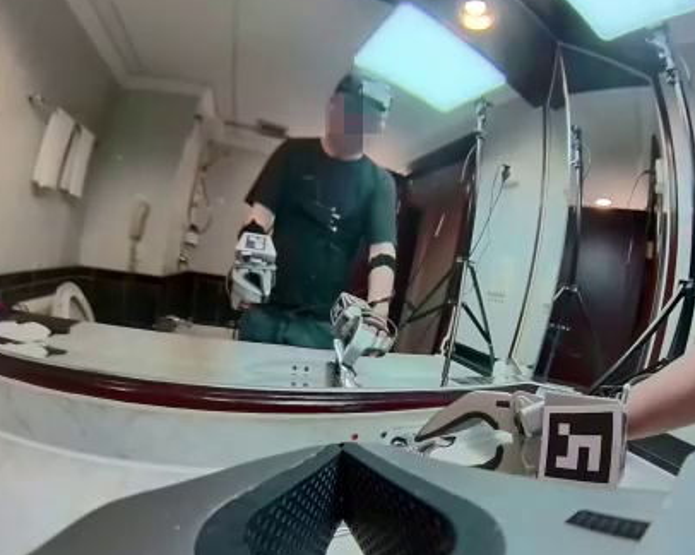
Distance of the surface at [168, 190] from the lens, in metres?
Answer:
1.373 m.
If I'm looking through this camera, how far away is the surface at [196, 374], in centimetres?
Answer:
55.2 cm.
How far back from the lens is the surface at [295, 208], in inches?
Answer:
34.3 in.
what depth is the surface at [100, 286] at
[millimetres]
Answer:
1212 mm.
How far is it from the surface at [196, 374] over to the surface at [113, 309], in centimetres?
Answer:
129.2 cm.
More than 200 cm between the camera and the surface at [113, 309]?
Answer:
No.
